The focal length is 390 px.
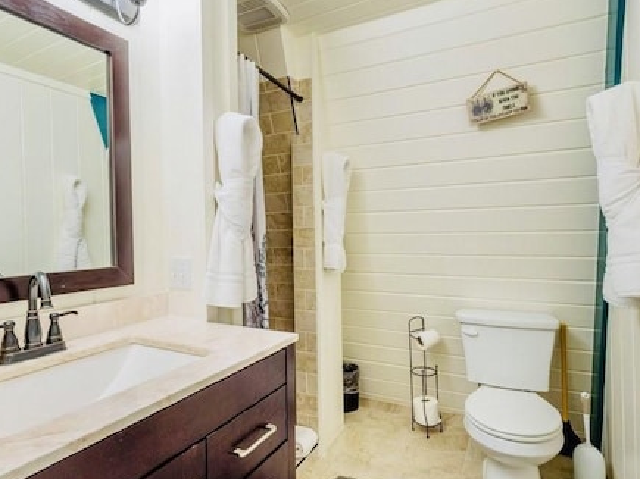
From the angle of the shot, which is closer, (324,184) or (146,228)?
(146,228)

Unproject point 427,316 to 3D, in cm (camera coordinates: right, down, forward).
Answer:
(65, 47, 239)

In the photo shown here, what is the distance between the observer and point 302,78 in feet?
7.66

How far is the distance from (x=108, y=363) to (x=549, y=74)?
92.9 inches

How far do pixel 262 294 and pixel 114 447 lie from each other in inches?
40.7

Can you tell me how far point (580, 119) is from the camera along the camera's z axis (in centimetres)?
197

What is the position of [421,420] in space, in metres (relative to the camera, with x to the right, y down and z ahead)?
(0.58, 1.04, 2.24)

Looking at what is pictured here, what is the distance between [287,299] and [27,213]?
4.85 ft

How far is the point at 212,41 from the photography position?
1.54 metres

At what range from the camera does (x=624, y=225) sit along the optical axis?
4.27ft

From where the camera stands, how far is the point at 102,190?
4.49 feet

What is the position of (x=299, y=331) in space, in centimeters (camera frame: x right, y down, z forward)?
(-12, 52, 218)

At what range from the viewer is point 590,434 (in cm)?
192

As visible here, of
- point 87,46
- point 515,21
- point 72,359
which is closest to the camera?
point 72,359

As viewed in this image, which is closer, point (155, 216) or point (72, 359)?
point (72, 359)

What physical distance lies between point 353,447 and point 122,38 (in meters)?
2.23

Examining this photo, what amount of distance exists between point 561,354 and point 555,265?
47cm

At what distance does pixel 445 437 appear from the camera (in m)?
2.21

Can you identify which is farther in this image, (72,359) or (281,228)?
(281,228)

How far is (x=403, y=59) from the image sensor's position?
7.60 ft

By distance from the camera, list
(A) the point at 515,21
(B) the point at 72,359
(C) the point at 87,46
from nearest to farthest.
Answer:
(B) the point at 72,359 → (C) the point at 87,46 → (A) the point at 515,21

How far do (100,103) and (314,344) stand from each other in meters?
1.52

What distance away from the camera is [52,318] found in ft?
3.61
